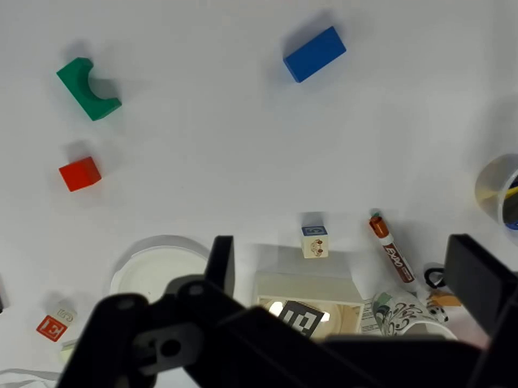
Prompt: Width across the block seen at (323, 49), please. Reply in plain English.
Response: Looks like 30mm.

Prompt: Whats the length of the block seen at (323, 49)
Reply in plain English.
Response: I'd say 63mm.

